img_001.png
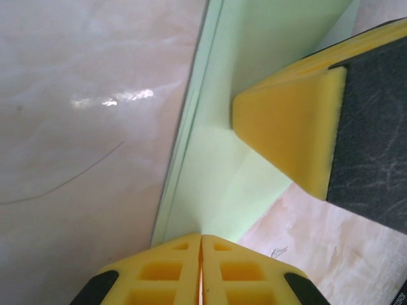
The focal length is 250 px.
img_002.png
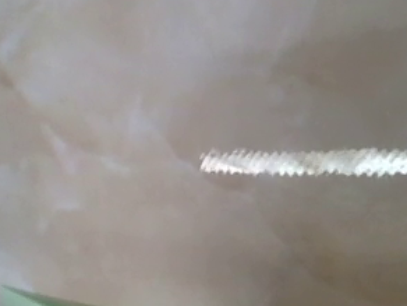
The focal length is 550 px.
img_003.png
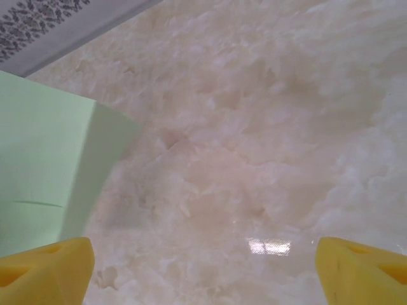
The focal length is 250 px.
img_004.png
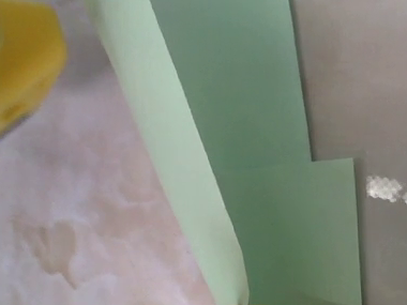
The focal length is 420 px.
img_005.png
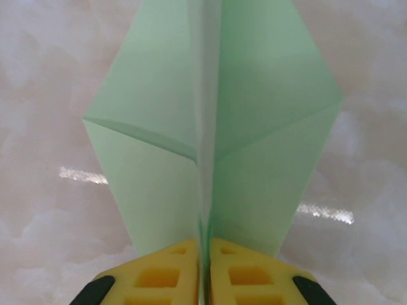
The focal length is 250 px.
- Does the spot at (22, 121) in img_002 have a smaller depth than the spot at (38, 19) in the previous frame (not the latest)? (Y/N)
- N
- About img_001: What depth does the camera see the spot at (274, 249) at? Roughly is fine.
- 5 inches
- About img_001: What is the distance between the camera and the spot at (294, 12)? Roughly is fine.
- 4 inches
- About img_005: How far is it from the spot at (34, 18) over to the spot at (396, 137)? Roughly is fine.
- 6 inches
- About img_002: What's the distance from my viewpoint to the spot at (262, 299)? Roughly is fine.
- 4 inches
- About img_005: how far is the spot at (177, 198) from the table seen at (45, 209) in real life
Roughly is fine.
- 2 inches
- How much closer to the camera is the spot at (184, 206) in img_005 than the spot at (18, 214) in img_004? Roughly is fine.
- 5 inches
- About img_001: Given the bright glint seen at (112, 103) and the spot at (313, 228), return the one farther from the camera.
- the spot at (313, 228)
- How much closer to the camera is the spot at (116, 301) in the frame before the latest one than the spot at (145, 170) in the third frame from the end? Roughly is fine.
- 7 inches
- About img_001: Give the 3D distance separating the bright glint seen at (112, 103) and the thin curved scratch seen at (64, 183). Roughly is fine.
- 1 inch
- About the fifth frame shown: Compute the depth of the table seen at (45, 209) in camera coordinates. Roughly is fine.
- 4 inches
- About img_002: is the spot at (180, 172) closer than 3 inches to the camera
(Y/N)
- N
